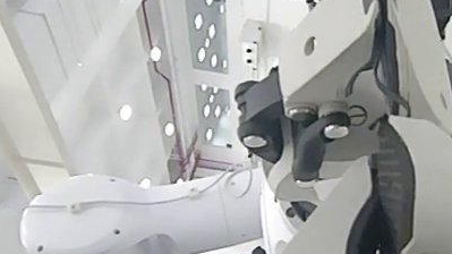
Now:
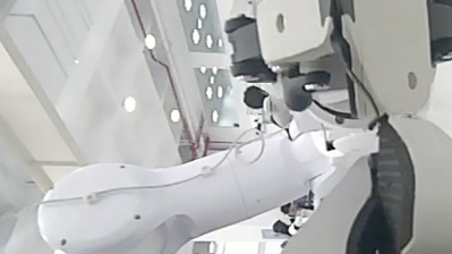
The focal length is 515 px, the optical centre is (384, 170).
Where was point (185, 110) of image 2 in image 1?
[180, 125]
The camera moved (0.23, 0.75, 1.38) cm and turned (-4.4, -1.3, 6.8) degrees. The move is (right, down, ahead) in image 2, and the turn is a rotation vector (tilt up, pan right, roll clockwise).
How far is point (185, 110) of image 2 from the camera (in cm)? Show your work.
Match in image 1: (180, 125)
Lens distortion: small
Corrected for the turn = (180, 125) rotated by (4.4, 1.3, -6.8) degrees = (186, 109)
Disparity in x = 186 - 185 = 1 px, too small to triangulate
Depth ≈ 622.3 cm
